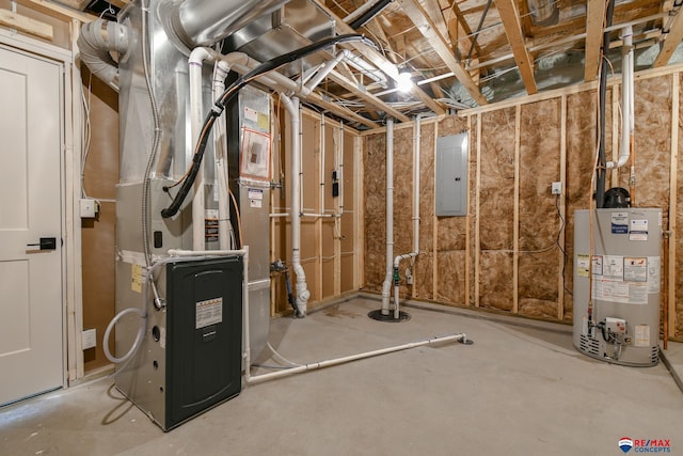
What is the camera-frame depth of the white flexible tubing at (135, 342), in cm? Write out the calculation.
Edge pixels: (135, 307), (112, 363)
Real span across the view ≈ 34.4 cm
Apparent span = √((135 - 112)² + (363 - 307)²) = 61 px
Focal length ≈ 310 px
Distance from the camera = focal length · real span / apparent span = 310 · 34.4 / 61 = 174.8 cm
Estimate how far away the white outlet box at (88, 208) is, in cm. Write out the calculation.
Edge pixels: (89, 198), (89, 218)
Real span across the view ≈ 14.0 cm
Apparent span = 218 - 198 = 20 px
Distance from the camera = focal length · real span / apparent span = 310 · 14.0 / 20 = 217.0 cm
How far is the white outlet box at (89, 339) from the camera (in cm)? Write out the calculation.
Edge pixels: (89, 328), (89, 349)
Real span across the view ≈ 14.1 cm
Apparent span = 349 - 328 = 21 px
Distance from the camera = focal length · real span / apparent span = 310 · 14.1 / 21 = 208.1 cm
